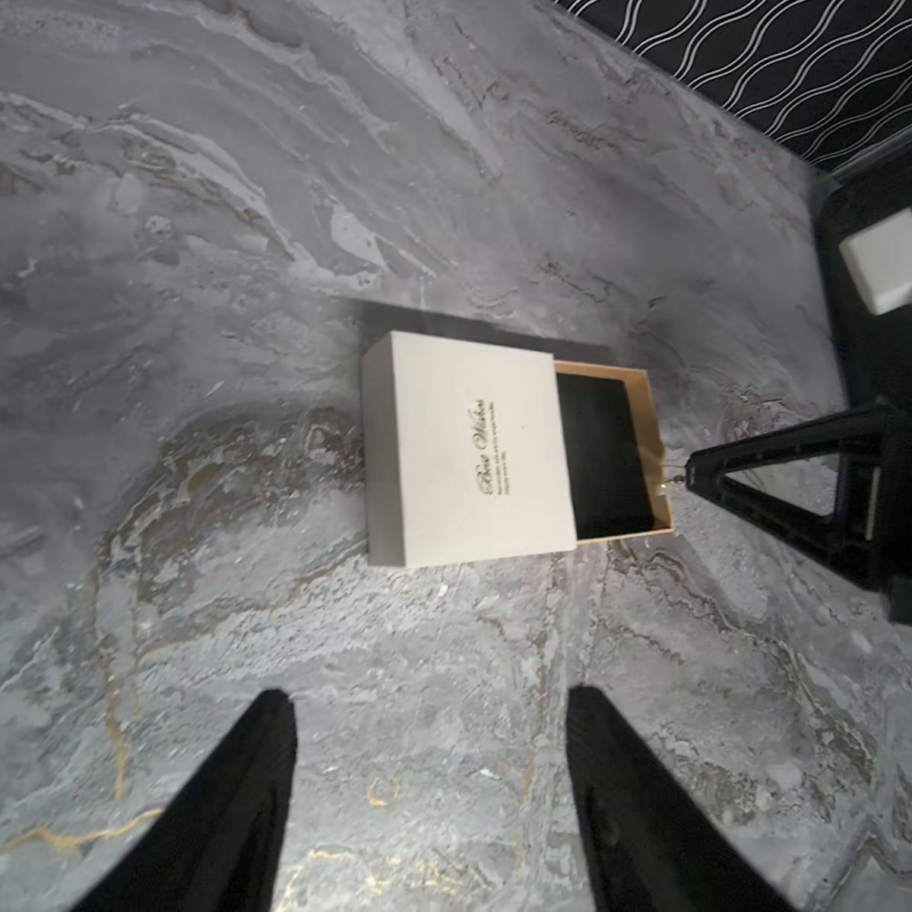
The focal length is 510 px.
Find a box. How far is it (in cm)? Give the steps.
Position in the image: (513, 444)
Edges: (506, 347), (522, 554)
Size in the image = √((522 - 506)² + (554 - 347)²) = 208 px
Real size ≈ 9.0 cm
Distance from the camera = focal length · real size / size in the image = 510 · 9.0 / 208 = 22.1 cm
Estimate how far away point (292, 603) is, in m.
0.206
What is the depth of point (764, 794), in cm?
32.5
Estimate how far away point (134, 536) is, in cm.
18.4
